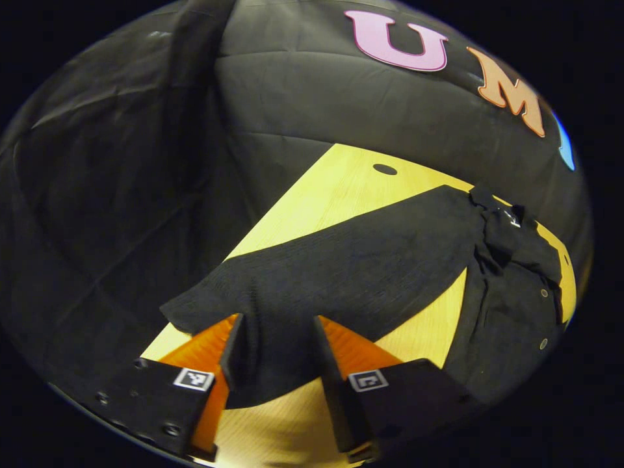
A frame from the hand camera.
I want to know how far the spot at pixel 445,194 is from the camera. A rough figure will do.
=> About 33 cm.
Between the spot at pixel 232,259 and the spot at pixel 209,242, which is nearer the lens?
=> The spot at pixel 232,259.
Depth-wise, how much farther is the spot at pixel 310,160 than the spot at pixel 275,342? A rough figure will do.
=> About 47 cm.
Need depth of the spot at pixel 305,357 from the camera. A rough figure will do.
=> About 12 cm.
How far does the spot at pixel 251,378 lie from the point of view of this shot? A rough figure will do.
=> About 10 cm.
